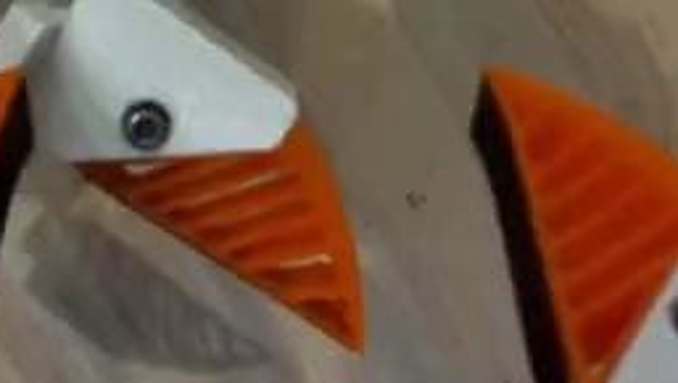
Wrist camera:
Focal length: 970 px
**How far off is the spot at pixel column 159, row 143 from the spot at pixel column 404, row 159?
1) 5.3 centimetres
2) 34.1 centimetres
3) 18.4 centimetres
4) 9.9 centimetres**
3)

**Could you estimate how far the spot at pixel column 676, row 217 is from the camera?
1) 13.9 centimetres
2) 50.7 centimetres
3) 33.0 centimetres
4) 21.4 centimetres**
1)

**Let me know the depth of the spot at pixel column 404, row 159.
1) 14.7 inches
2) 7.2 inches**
1)

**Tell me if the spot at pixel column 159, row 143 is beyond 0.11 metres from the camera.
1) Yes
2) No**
1)

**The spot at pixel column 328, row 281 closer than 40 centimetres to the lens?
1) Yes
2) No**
1)

